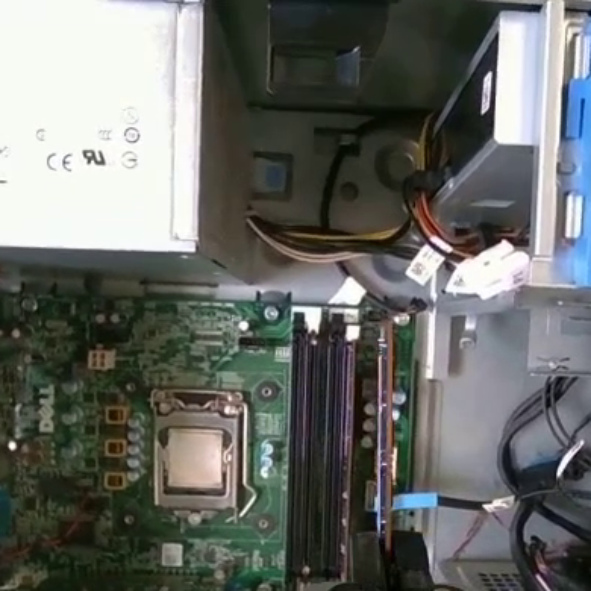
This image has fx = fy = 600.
Q1. Looking at the CPU socket, how wide is it? In m, please.
A1. approximately 0.050 meters

Q2. Camera-to-CPU socket range? In m, please.
A2. approximately 0.331 meters

